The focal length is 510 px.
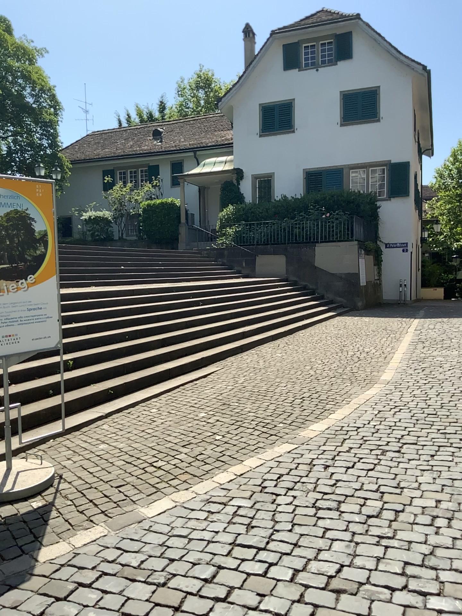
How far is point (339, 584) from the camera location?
2525mm

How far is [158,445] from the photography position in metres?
4.45

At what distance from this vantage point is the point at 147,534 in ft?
10.2

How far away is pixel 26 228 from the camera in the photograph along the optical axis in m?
3.87

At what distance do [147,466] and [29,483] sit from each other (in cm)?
88

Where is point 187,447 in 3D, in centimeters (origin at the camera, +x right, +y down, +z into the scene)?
(-38, 122, 443)

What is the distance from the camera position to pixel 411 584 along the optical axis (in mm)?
2492

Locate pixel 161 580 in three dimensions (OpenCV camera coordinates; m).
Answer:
(-0.36, 1.39, 2.61)

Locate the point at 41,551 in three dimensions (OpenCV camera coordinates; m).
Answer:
(-1.10, 1.41, 2.96)

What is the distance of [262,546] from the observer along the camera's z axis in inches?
114

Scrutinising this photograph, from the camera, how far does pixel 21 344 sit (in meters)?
3.89

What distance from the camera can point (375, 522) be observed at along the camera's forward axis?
10.2 ft

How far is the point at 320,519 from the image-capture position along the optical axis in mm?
3178

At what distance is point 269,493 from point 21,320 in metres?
2.23
